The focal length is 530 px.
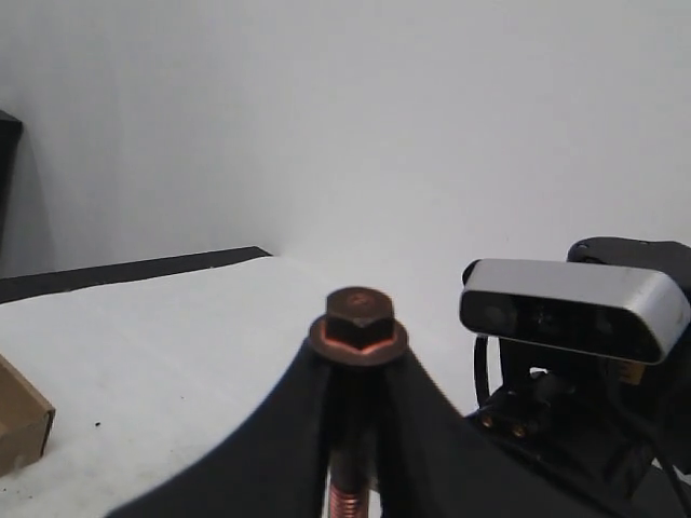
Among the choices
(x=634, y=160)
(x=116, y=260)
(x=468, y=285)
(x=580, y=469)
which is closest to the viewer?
(x=580, y=469)

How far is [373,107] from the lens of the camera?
806mm

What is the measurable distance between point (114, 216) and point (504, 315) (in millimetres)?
1117

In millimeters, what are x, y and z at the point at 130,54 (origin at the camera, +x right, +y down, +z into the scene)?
(-435, -365, 1081)

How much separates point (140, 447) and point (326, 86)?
59.8cm

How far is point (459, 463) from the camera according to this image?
71mm

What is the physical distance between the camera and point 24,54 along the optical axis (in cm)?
126.8

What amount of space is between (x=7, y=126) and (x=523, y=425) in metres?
1.455

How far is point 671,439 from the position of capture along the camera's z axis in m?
0.231

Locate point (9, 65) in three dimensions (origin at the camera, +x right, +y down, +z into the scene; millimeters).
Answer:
(-819, -415, 1307)

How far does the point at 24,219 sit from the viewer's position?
4.394 feet

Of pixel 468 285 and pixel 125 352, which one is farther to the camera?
pixel 125 352

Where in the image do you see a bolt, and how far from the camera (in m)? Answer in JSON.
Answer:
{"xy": [358, 324], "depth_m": 0.104}

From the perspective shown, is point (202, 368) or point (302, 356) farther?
point (202, 368)

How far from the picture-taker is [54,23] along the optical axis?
1.195m

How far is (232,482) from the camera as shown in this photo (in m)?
0.065

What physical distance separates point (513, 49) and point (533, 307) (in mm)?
575

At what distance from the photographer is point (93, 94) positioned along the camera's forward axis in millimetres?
1157
